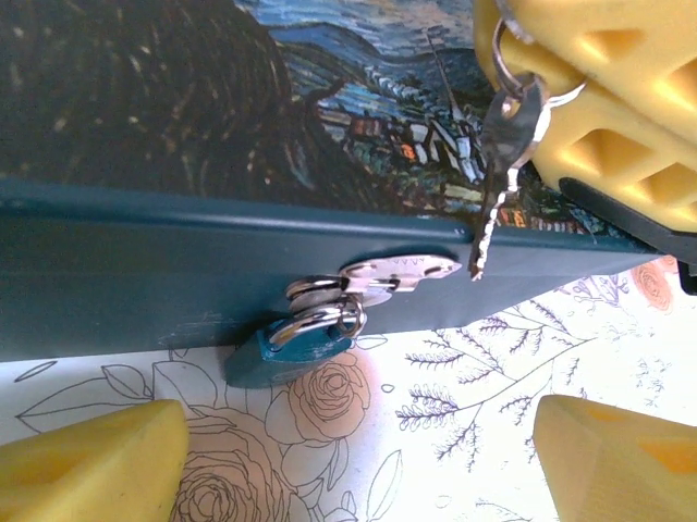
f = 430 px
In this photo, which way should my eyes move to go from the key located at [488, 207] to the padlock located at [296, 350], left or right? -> left
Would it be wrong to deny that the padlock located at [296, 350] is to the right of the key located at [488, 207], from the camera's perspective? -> no
